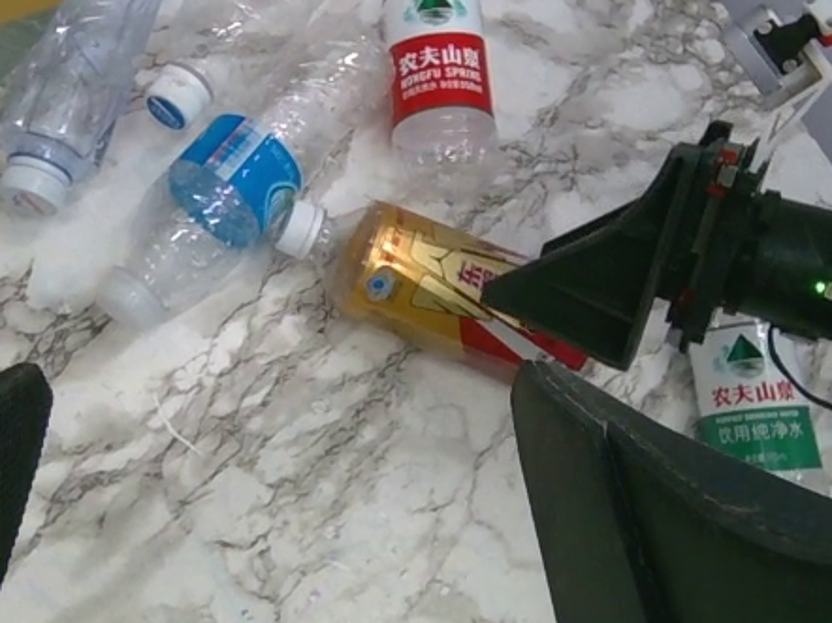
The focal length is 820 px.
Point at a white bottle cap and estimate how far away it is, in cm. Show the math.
Pixel: (31, 183)
Edge pixels: (0, 176), (66, 198)
Size in the image = √((66 − 0)² + (198 − 176)²) = 70 px
Physical size ≈ 3.3 cm
Depth = focal length × physical size ÷ size in the image = 820 × 3.3 ÷ 70 = 38.7 cm
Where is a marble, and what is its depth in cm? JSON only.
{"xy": [273, 567], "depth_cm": 42.5}
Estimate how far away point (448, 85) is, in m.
0.477
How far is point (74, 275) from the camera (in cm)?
43.4
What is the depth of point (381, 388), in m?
0.474
